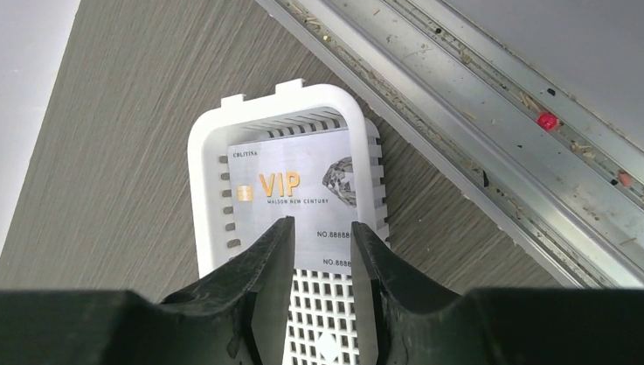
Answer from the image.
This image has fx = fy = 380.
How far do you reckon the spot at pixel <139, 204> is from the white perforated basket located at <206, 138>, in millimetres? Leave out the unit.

140

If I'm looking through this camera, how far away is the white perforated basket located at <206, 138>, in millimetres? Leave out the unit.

201

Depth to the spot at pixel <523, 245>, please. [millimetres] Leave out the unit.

161

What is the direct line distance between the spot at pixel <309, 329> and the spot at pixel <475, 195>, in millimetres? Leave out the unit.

121

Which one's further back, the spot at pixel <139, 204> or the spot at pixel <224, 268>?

spot at pixel <139, 204>

